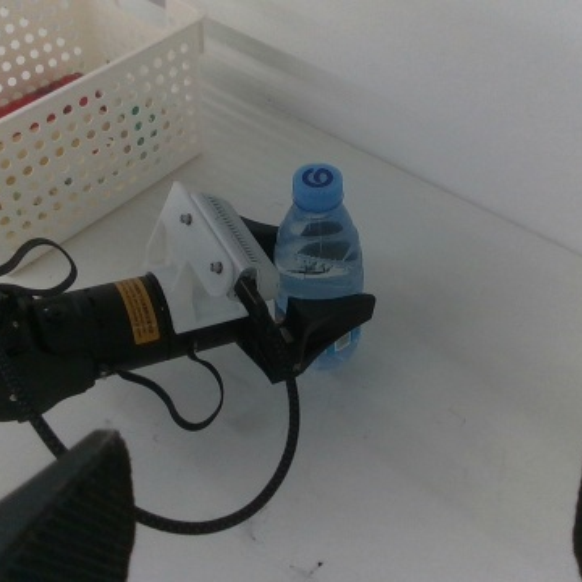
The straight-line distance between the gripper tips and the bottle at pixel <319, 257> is 0.36 m.
